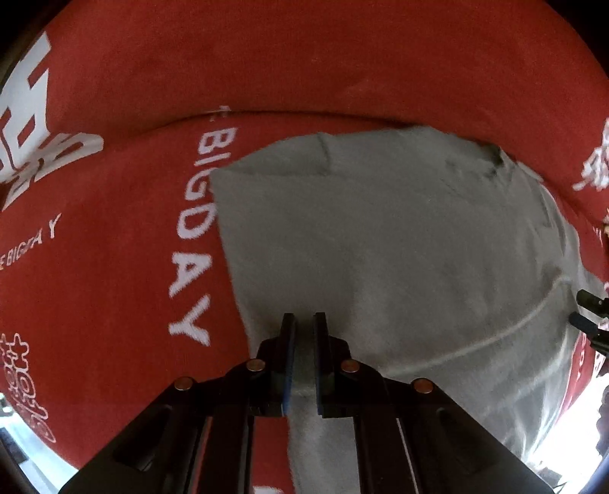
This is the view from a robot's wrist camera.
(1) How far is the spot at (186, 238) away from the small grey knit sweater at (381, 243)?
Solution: about 147 millimeters
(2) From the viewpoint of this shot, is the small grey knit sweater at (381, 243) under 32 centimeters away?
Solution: yes
